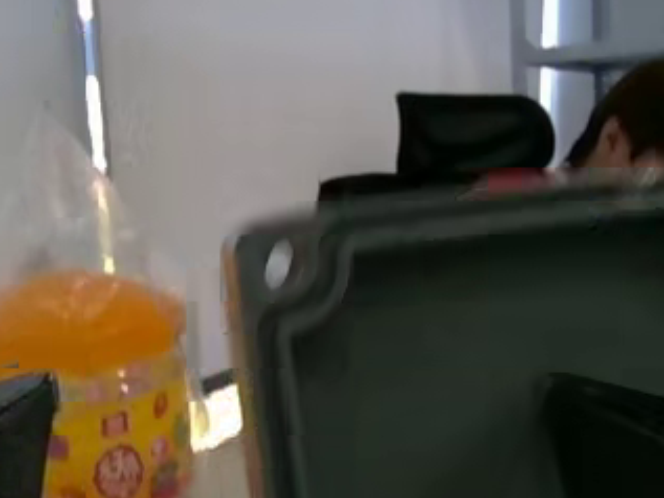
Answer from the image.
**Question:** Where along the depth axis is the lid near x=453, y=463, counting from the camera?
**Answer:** 10.5 centimeters

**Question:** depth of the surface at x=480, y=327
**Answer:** 10.7 centimeters

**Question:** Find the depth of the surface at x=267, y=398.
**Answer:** 9.4 centimeters

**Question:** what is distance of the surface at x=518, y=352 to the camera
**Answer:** 10.8 centimeters

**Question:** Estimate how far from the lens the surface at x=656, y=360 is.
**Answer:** 11.3 centimeters

